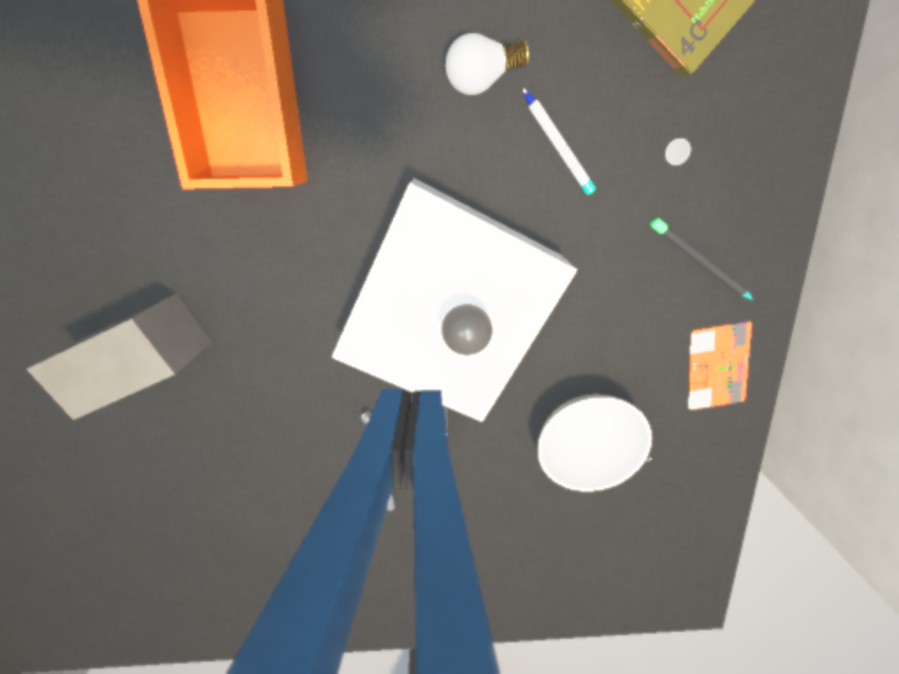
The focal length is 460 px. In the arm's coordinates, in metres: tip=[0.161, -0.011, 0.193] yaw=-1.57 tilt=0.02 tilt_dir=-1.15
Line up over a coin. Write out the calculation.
Coin: pixel (676, 151)
Spot straight below the gripper: (432, 234)
Offset right in the picture ≈ 0.191 m
Offset up in the picture ≈ 0.058 m
Picture right, in the arm's axes = (cos(yaw), sin(yaw)) = (cos(-1.57), sin(-1.57)) = (0.001, -1.000)
Picture up, in the arm's axes = (-sin(yaw), cos(yaw)) = (1.000, 0.001)
Move = offset right × picture right + offset up × picture up = 0.191 × (0.001, -1.000) + 0.058 × (1.000, 0.001) = (0.058, -0.191) m
New position = tip + move = (0.161, -0.011) + (0.058, -0.191) = (0.219, -0.202) m
Distance to move = √(0.058² + (-0.191)²) = 0.200 m
Lined up before the move (within 0.02 m)? 0.200 ≥ 0.02, so no
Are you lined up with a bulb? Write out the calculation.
Bulb: pixel (481, 62)
Spot straight below the gripper: (432, 234)
Offset right in the picture ≈ 0.033 m
Offset up in the picture ≈ 0.112 m
Picture right, in the arm's axes = (cos(yaw), sin(yaw)) = (cos(-1.57), sin(-1.57)) = (0.001, -1.000)
Picture up, in the arm's axes = (-sin(yaw), cos(yaw)) = (1.000, 0.001)
Move = offset right × picture right + offset up × picture up = 0.033 × (0.001, -1.000) + 0.112 × (1.000, 0.001) = (0.112, -0.033) m
New position = tip + move = (0.161, -0.011) + (0.112, -0.033) = (0.273, -0.044) m
Distance to move = √(0.112² + (-0.033)²) = 0.117 m
Lined up (within 0.02 m)? 0.117 ≥ 0.02, so no
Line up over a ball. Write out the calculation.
Ball: pixel (466, 329)
Spot straight below the gripper: (432, 234)
Offset right in the picture ≈ 0.024 m
Offset up in the picture ≈ -0.059 m
Picture right, in the arm's axes = (cos(yaw), sin(yaw)) = (cos(-1.57), sin(-1.57)) = (0.001, -1.000)
Picture up, in the arm's axes = (-sin(yaw), cos(yaw)) = (1.000, 0.001)
Move = offset right × picture right + offset up × picture up = 0.024 × (0.001, -1.000) + (-0.059) × (1.000, 0.001) = (-0.059, -0.024) m
New position = tip + move = (0.161, -0.011) + (-0.059, -0.024) = (0.102, -0.035) m
Distance to move = √((-0.059)² + (-0.024)²) = 0.064 m
Lined up before the move (within 0.02 m)? 0.064 ≥ 0.02, so no
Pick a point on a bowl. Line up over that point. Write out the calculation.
Bowl: pixel (594, 443)
Spot straight below the gripper: (432, 234)
Offset right in the picture ≈ 0.162 m
Offset up in the picture ≈ -0.218 m
Picture right, in the arm's axes = (cos(yaw), sin(yaw)) = (cos(-1.57), sin(-1.57)) = (0.001, -1.000)
Picture up, in the arm's axes = (-sin(yaw), cos(yaw)) = (1.000, 0.001)
Move = offset right × picture right + offset up × picture up = 0.162 × (0.001, -1.000) + (-0.218) × (1.000, 0.001) = (-0.218, -0.162) m
New position = tip + move = (0.161, -0.011) + (-0.218, -0.162) = (-0.057, -0.173) m
Distance to move = √((-0.218)² + (-0.162)²) = 0.272 m
Lined up before the move (within 0.02 m)? 0.272 ≥ 0.02, so no
